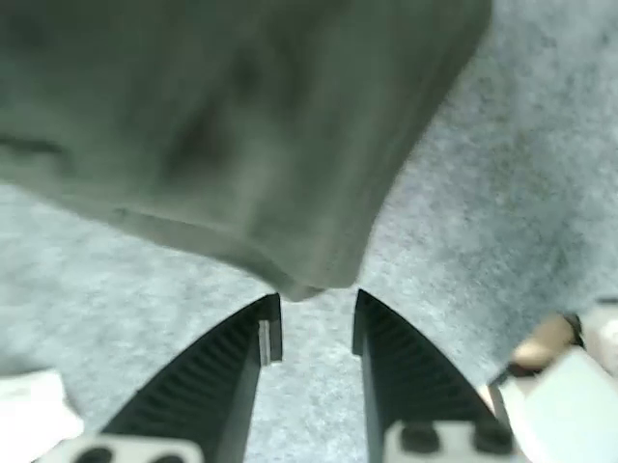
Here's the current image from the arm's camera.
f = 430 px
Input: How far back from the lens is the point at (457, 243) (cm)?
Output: 19.1 cm
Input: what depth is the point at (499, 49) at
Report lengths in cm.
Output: 15.5 cm
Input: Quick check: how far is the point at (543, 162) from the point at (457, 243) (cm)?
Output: 4.7 cm
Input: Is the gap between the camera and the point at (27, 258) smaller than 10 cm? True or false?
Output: False
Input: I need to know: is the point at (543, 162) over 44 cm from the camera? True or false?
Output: False
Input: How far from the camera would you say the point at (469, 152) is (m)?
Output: 0.172 m
